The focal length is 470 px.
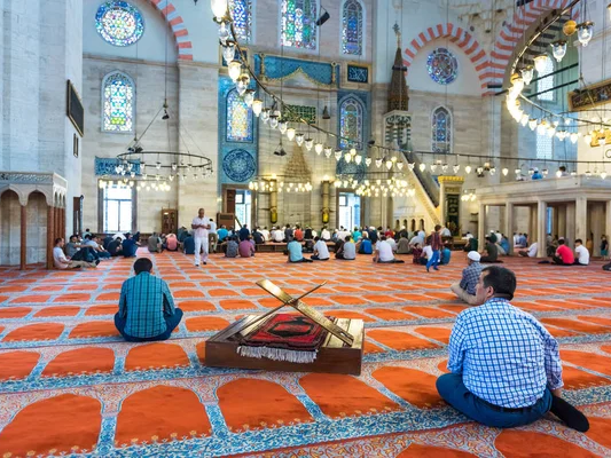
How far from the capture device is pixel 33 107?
8013 millimetres

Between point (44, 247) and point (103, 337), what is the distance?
572 cm

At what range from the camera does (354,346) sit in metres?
2.48

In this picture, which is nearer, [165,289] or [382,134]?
[165,289]

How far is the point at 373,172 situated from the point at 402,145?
1.73 m

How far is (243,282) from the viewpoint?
6035mm

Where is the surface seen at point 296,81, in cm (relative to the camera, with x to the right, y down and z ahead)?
(-31, -496, 1586)

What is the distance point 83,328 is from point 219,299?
1.49 metres

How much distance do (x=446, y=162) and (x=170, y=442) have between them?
54.8 ft

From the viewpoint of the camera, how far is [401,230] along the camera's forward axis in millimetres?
13992

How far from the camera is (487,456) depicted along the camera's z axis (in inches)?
63.4

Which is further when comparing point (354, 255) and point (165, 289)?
point (354, 255)

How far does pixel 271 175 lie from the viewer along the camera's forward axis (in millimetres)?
15437

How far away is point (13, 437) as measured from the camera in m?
1.68

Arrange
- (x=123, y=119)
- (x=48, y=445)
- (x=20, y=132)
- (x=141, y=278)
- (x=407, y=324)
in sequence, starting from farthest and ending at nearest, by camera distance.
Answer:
(x=123, y=119)
(x=20, y=132)
(x=407, y=324)
(x=141, y=278)
(x=48, y=445)

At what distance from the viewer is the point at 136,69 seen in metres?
14.3

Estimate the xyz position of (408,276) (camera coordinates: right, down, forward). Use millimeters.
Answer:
(1530, 706, 7025)

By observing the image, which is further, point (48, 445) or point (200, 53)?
point (200, 53)

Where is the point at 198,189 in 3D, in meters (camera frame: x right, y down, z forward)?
(-3.26, -1.21, 14.35)

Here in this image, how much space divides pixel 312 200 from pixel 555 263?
823 cm

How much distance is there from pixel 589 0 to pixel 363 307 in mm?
14362

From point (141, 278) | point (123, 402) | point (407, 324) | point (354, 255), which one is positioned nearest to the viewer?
point (123, 402)

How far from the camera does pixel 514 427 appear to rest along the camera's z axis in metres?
1.84
